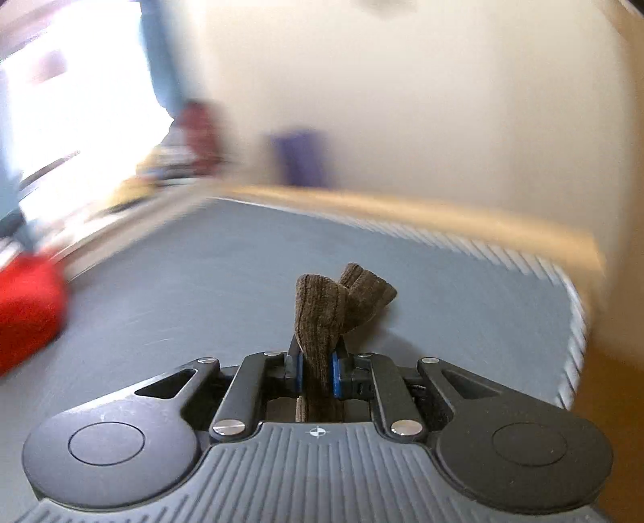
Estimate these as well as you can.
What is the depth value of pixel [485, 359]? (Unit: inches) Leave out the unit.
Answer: 13.1
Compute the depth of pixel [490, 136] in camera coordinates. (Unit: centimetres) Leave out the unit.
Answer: 73.4
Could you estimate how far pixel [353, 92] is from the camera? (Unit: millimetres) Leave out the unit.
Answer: 995
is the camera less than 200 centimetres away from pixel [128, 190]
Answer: yes
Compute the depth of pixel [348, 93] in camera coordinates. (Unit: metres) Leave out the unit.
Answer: 1.009
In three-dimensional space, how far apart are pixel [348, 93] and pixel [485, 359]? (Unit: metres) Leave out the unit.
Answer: 1.050
